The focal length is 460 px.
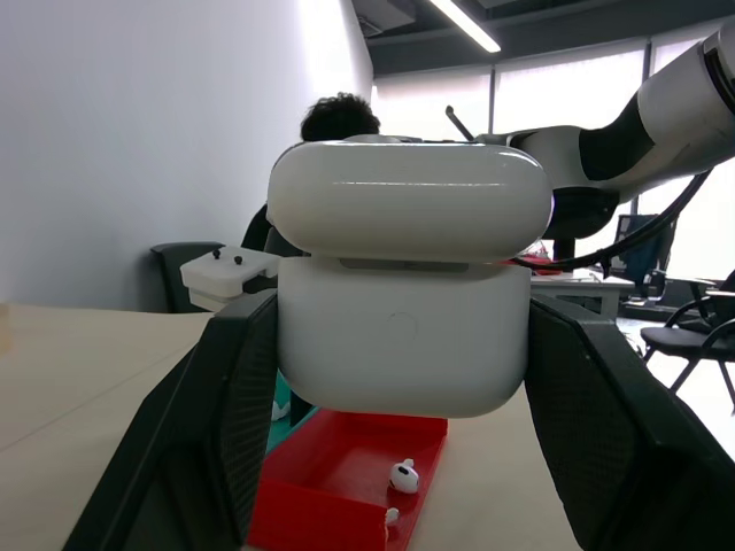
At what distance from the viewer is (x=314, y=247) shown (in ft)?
0.274

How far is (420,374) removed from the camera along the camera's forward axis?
8.4 centimetres

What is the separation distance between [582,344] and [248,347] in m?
0.054

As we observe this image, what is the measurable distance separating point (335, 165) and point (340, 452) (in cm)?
27.5

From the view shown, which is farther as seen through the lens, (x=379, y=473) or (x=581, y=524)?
(x=379, y=473)

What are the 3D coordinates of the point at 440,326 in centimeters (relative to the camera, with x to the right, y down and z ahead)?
(1.4, 0.9, 8.4)

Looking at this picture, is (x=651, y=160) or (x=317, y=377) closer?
(x=317, y=377)

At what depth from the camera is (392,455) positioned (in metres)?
0.314

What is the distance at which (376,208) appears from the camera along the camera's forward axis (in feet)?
0.254

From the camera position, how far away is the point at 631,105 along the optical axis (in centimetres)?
29.2

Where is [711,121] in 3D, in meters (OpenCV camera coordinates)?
(0.196, -0.090, 0.254)

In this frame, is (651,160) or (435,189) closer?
(435,189)

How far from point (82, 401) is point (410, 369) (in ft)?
1.426

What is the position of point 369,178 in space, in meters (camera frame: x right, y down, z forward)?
(0.000, -0.017, 0.077)

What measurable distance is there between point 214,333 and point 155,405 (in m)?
0.016

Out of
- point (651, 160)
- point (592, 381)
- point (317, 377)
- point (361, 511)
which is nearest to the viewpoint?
point (592, 381)

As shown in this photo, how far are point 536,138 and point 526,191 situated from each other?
0.878 ft

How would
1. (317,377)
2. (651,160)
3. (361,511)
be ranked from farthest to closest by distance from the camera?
(651,160), (361,511), (317,377)

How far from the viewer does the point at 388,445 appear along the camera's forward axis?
12.83 inches

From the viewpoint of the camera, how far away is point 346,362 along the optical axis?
0.086m

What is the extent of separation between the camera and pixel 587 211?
1.026 feet

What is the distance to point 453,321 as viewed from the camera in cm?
8.4

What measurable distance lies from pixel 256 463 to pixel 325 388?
1.9 centimetres
